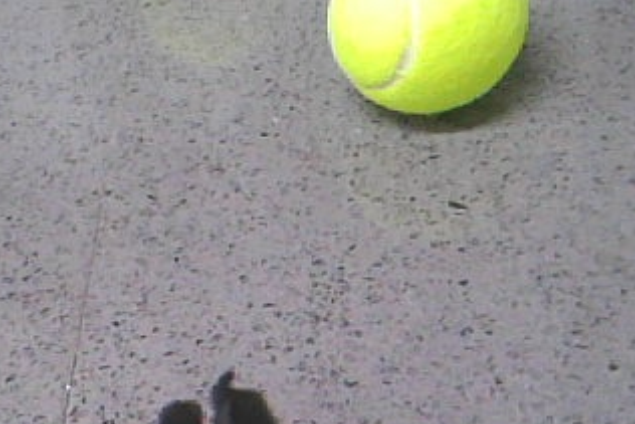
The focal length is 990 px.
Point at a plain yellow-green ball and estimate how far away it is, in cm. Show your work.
Pixel: (429, 7)
Edges: (328, 16), (527, 16)
Size in pixels = 527 − 328 = 199 px
Physical size ≈ 6.6 cm
Distance = focal length × physical size / size in pixels = 990 × 6.6 / 199 = 32.8 cm
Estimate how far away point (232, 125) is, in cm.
37.5
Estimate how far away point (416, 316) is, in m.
0.296
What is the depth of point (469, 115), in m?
0.356
